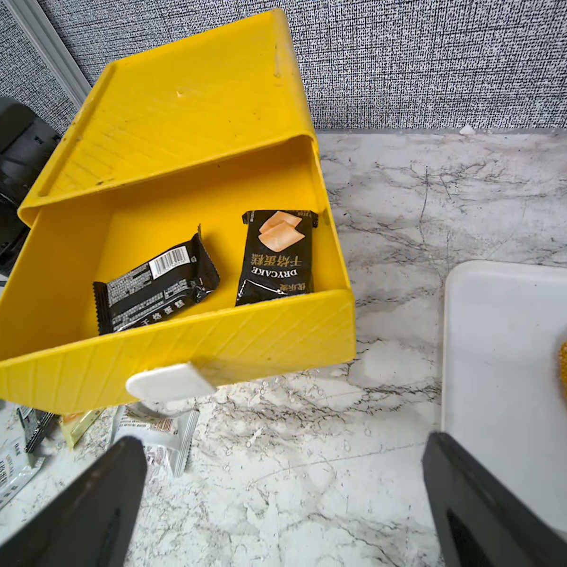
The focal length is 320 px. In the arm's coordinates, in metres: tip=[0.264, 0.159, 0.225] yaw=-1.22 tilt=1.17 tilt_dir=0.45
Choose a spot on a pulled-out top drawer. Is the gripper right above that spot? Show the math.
Pulled-out top drawer: pixel (185, 343)
Where the gripper would land: (343, 521)
Gap right in the image ≈ -0.048 m
Gap up in the image ≈ 0.045 m
Image right, in the arm's axes = (cos(yaw), sin(yaw)) = (cos(-1.22), sin(-1.22)) = (0.344, -0.939)
Image up, in the arm's axes = (-sin(yaw), cos(yaw)) = (0.939, 0.344)
Move = gap right * image right + gap up * image up = -0.048 * (0.344, -0.939) + 0.045 * (0.939, 0.344) = (0.026, 0.061) m
Goal = tip + move = (0.264, 0.159) + (0.026, 0.061) = (0.290, 0.220) m
Length of the move = sqrt(0.026^2 + 0.061^2) = 0.066 m
Lined up (within 0.02 m)? 0.066 >= 0.02, so no
